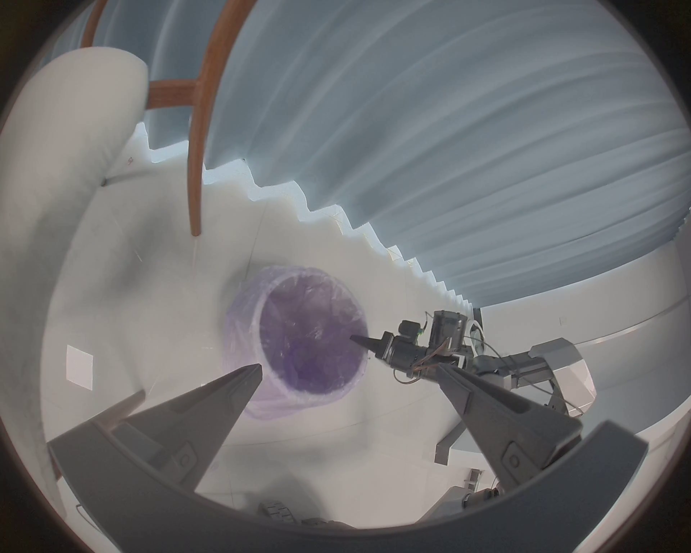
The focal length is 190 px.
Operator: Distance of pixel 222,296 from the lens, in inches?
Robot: 16.5 inches.
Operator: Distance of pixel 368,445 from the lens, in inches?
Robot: 21.8 inches.
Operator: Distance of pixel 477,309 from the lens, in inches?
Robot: 69.2 inches.
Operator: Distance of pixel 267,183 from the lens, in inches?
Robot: 20.7 inches.
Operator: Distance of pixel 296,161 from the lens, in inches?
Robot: 19.3 inches.
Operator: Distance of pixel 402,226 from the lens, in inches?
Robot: 30.1 inches.
